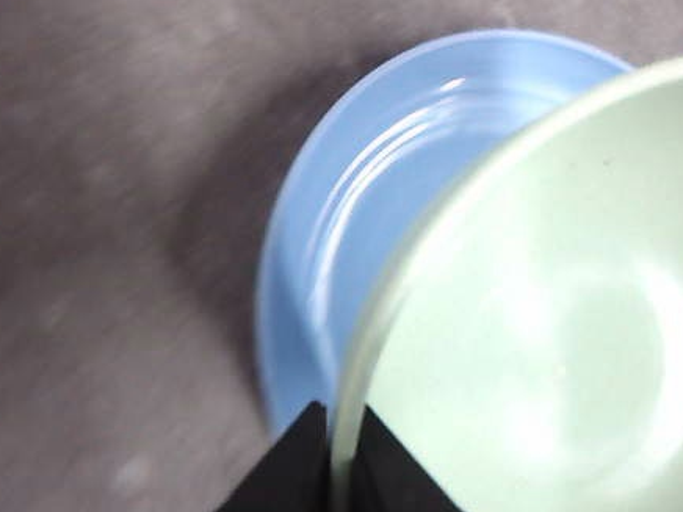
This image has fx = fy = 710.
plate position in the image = (361, 218)
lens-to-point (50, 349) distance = 0.210 meters.
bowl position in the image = (611, 360)
